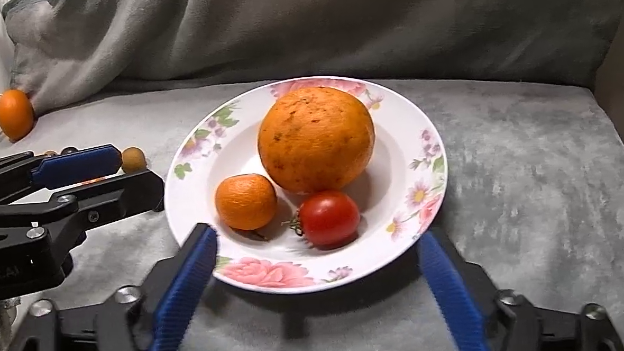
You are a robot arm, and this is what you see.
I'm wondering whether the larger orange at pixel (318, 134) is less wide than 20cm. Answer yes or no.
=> Yes
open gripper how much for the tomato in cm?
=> 3.3cm
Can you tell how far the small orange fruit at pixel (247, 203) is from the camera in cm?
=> 17.7cm
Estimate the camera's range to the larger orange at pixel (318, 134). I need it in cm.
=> 17.2cm
